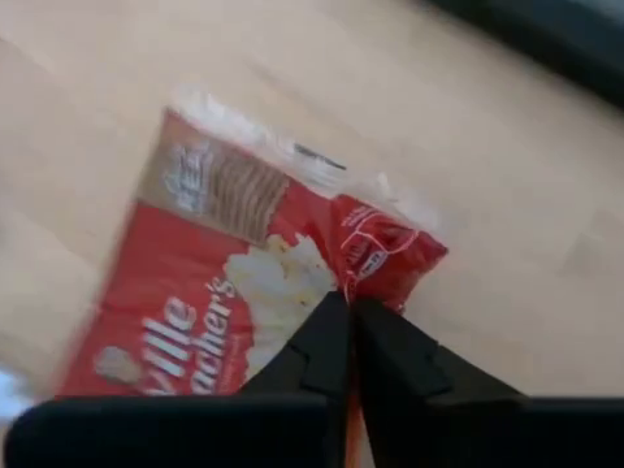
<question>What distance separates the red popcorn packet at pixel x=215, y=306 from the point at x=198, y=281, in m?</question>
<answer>0.011m.</answer>
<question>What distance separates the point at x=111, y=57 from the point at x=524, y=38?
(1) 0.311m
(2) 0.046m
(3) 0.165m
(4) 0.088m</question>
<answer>3</answer>
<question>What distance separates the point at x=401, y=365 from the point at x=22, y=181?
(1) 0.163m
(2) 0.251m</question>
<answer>1</answer>
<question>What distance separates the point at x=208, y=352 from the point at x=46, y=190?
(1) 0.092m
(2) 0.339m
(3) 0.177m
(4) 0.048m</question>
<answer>1</answer>
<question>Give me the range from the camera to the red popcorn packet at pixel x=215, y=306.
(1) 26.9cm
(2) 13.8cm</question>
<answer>2</answer>
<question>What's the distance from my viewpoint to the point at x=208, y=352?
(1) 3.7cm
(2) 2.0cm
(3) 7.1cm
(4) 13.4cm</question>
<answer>4</answer>
